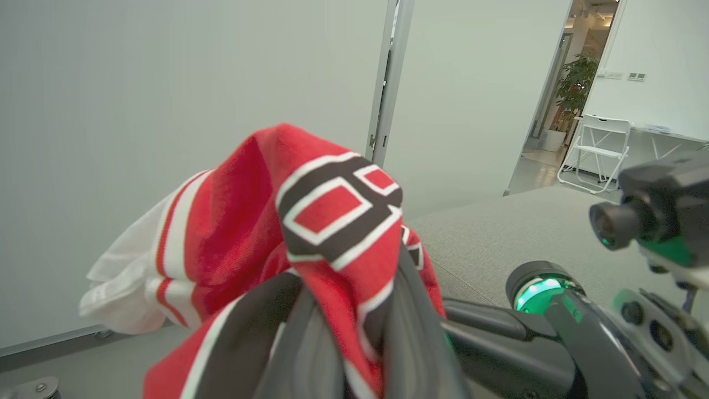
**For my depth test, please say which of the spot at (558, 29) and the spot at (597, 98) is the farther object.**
The spot at (597, 98), it's more distant.

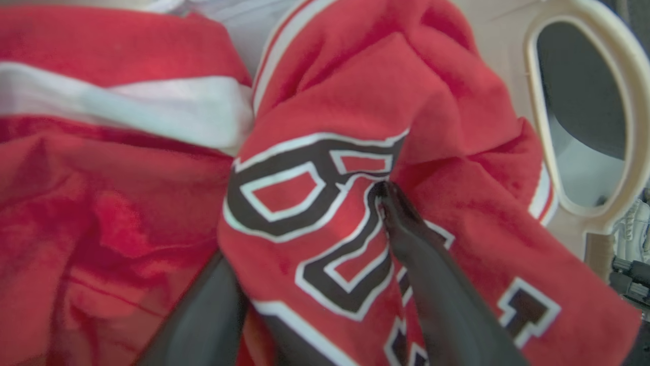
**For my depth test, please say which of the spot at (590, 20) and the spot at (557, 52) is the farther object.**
The spot at (557, 52), it's more distant.

